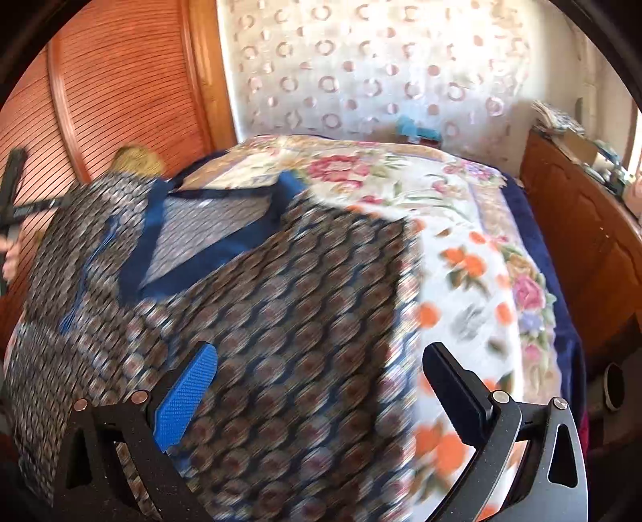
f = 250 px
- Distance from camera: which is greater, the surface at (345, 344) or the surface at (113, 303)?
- The surface at (113, 303).
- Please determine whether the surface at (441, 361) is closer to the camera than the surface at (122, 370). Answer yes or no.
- Yes.
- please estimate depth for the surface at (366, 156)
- 101.1 cm.
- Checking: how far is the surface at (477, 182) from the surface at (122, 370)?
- 119.9 cm.
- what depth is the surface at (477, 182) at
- 86.7 cm.
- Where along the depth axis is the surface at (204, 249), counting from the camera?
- 24.5 cm.
